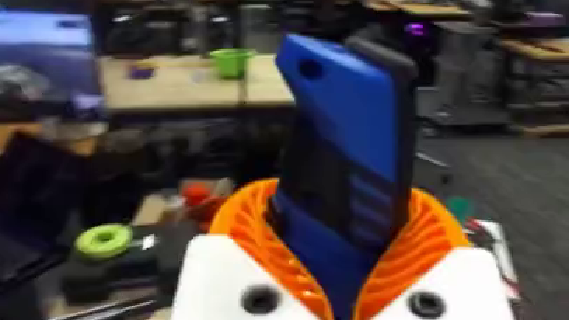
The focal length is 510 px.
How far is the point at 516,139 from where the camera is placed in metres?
4.325

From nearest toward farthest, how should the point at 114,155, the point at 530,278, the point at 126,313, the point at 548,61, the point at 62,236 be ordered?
the point at 126,313
the point at 62,236
the point at 530,278
the point at 114,155
the point at 548,61

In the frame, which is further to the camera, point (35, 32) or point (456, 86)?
point (456, 86)

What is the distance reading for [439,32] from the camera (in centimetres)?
475.3

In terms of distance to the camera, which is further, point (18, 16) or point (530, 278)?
point (530, 278)

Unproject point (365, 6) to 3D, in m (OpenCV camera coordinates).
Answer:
(0.916, -1.741, 5.746)

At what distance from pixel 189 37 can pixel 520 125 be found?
323.8cm

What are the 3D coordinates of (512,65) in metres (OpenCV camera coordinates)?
(2.138, -0.890, 4.653)

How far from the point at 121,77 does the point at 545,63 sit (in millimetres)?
3340

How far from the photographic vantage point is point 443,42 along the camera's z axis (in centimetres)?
432.3

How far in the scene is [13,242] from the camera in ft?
3.556

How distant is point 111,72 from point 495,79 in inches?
143.22

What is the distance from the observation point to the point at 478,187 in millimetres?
3486

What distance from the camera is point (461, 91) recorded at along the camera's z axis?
4428 mm

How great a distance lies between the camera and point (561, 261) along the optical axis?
271.7 centimetres

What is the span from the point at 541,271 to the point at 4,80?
2565 millimetres

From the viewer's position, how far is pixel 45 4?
56.37 inches
